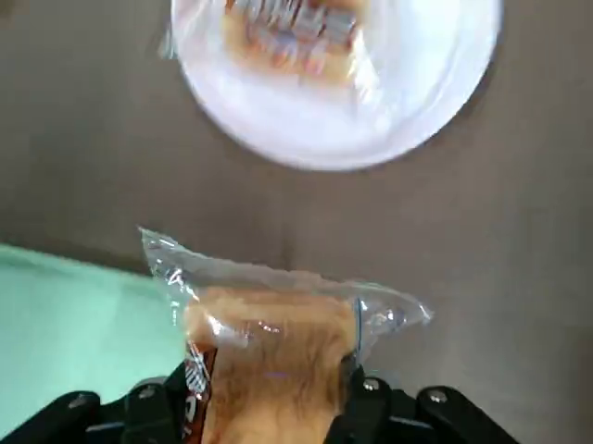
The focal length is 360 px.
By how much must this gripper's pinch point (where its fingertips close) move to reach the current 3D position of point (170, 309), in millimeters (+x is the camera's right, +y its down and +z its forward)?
(-69, -2, 63)

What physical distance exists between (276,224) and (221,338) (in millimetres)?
95

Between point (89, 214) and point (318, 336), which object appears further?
point (89, 214)

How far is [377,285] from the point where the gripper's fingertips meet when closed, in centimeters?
8.9

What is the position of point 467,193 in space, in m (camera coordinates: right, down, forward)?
(0.105, -0.018, 0.221)

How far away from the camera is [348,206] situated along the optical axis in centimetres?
22.2

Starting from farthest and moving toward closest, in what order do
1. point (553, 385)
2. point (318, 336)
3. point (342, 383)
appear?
point (553, 385), point (318, 336), point (342, 383)

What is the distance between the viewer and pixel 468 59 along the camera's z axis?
210 mm

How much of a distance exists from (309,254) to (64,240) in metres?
0.155

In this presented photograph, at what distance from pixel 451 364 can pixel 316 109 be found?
0.582 feet

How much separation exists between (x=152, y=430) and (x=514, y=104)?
250 mm

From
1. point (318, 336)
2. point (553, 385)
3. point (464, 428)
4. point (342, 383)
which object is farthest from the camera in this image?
point (553, 385)

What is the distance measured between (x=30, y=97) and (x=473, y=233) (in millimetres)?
291

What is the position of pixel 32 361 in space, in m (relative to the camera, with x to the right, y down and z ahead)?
(-0.164, 0.085, 0.220)

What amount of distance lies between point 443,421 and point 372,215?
14.4 centimetres

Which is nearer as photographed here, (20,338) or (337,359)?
(337,359)

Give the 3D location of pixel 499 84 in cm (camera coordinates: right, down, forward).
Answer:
(12.6, -8.7, 22.2)

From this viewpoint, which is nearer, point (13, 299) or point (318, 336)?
point (318, 336)

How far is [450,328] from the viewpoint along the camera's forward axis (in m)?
0.220

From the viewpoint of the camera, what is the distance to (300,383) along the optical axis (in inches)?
5.39

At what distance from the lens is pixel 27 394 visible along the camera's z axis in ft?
0.722

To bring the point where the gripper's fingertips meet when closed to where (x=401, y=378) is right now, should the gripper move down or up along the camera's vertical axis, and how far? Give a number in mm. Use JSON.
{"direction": "down", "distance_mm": 41}

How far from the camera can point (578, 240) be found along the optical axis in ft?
0.719

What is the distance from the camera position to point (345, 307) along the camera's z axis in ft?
0.488

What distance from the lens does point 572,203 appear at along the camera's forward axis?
22.0 centimetres

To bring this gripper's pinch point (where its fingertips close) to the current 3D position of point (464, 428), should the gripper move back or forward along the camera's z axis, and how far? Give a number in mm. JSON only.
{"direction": "back", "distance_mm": 69}

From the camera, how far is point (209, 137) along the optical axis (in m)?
0.224
